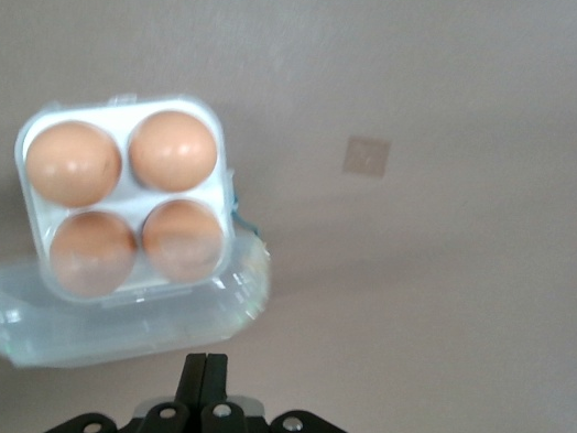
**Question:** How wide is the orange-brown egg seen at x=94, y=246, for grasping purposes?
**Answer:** About 4.1 centimetres across.

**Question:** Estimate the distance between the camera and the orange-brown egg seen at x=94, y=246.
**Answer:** Somewhere near 20.4 centimetres.

